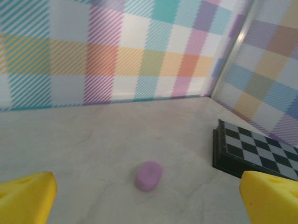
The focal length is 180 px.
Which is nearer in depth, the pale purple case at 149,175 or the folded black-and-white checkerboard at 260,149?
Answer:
Closer: the pale purple case
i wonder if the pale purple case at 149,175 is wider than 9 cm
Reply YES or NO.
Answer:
NO.
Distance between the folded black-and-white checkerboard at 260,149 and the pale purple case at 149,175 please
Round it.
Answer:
I get 13 in.
